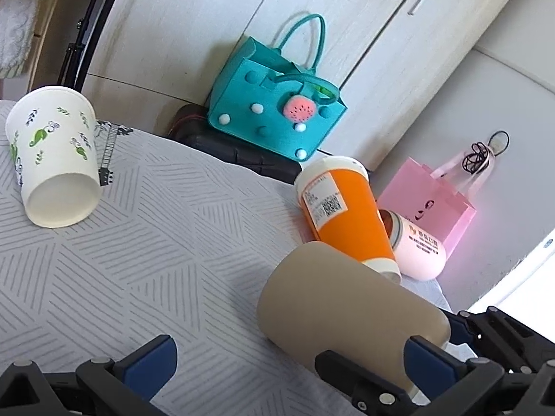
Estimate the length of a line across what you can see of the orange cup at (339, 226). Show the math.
Physical size ≈ 6.3 cm
Edges: (314, 235), (379, 214)
Apparent size = √((379 − 314)² + (235 − 214)²) = 68 px
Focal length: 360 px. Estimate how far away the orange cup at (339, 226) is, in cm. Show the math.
Distance from the camera = focal length × physical size ÷ apparent size = 360 × 6.3 ÷ 68 = 33.4 cm
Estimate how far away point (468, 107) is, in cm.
99.3
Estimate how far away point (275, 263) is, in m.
0.30
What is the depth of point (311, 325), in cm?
19.1
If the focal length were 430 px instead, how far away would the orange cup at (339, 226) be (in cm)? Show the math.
Distance from the camera = focal length × physical size ÷ apparent size = 430 × 6.3 ÷ 68 = 39.8 cm
